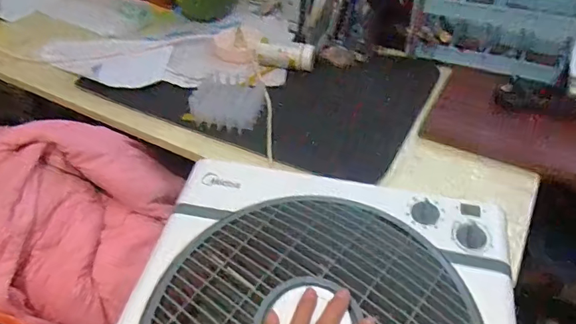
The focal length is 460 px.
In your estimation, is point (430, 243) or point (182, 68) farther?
point (182, 68)

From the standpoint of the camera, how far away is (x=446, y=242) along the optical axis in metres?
0.503

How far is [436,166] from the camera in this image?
67.5cm

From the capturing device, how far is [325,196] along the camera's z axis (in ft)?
1.767

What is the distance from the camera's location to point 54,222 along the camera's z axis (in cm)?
59.5

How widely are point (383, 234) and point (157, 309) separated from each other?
9.75 inches

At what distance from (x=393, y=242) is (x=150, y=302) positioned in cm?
26.1

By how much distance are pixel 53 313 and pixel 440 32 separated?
2.647 ft

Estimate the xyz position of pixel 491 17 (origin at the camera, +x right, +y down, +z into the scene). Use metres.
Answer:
(0.386, -0.274, 0.859)

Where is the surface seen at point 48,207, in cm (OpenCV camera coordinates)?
(-31.1, 5.9, 59.5)

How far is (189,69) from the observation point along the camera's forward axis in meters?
0.894

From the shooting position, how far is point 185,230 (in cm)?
52.9

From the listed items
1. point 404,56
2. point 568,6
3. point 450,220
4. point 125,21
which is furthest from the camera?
point 125,21

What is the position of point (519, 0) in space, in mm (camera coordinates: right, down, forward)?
(422, -296, 826)

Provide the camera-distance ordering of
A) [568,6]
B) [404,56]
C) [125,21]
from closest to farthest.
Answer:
[568,6] < [404,56] < [125,21]

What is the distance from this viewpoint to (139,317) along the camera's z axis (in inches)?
18.23

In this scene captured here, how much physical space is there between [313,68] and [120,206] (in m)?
0.452

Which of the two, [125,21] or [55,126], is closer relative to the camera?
[55,126]

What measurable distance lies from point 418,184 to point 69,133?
19.38 inches

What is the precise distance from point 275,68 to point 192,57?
0.175 m

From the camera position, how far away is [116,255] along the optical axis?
613 mm

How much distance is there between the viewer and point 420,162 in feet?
2.240

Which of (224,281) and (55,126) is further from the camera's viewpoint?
(55,126)
